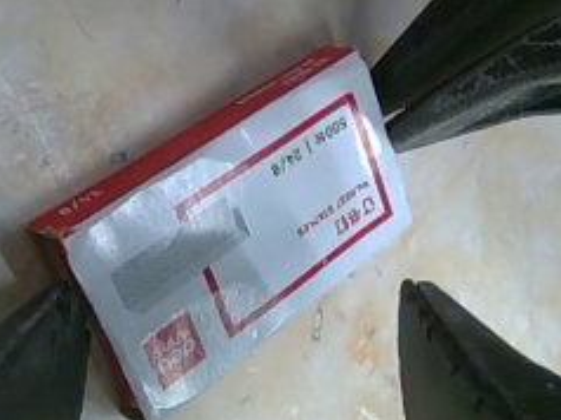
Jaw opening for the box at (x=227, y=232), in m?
0.039
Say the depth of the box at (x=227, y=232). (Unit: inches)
6.2
